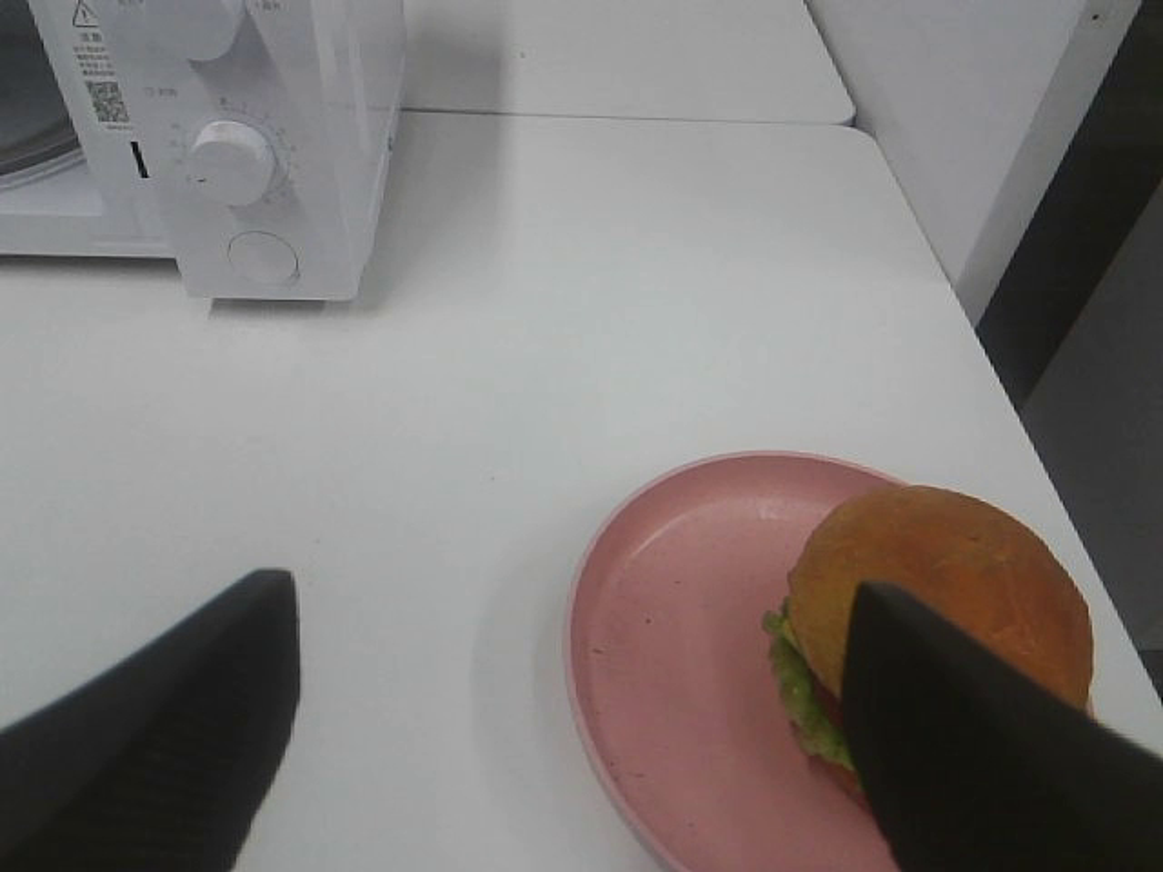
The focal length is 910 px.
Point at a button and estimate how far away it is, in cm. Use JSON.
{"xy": [260, 255], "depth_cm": 48.5}
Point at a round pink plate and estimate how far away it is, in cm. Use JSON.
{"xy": [696, 758], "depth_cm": 33.7}
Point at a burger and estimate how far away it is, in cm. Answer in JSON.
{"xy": [971, 562], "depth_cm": 27.1}
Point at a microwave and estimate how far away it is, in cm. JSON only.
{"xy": [211, 135], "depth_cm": 42.4}
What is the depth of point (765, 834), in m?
0.32
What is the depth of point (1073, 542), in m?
0.43
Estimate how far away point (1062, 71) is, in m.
0.48
